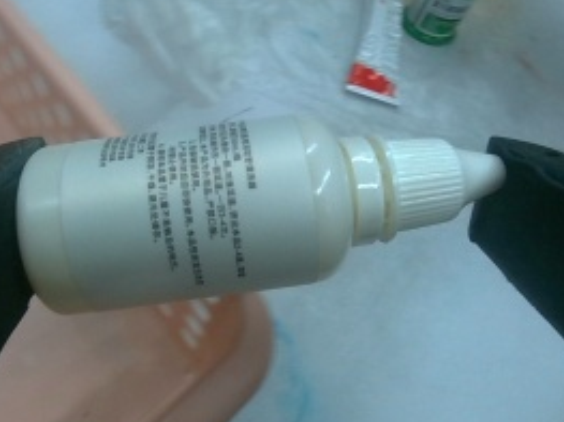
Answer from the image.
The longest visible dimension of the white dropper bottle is 3 inches.
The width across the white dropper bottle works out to 1 inch.
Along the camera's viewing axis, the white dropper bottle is 3 inches out.
